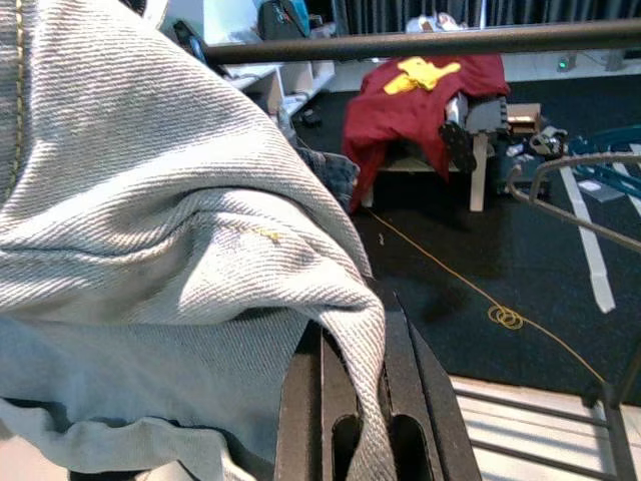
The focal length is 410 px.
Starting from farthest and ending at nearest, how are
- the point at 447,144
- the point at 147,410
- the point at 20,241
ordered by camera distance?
the point at 447,144 → the point at 147,410 → the point at 20,241

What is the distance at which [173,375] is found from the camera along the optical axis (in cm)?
12.8

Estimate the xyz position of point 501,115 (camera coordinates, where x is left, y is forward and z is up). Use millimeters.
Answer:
(-566, 1265, 367)

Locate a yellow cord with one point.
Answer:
(500,317)

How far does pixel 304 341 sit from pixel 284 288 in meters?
0.01

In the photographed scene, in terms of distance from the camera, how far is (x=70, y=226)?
79 millimetres

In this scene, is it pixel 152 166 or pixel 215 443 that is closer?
pixel 152 166

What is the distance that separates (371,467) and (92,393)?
0.461 ft

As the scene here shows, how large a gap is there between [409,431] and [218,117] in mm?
72

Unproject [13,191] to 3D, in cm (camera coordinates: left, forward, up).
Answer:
(6.3, 8.2, 0.8)

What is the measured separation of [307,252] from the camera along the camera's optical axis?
8.0 cm

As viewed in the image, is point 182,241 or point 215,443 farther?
point 215,443

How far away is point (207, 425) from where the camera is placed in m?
0.14

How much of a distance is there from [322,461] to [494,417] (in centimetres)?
97.9

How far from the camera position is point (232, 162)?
8.3cm

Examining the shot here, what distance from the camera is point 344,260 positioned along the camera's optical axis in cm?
8.4

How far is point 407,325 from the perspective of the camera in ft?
0.26

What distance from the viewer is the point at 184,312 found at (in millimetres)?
87
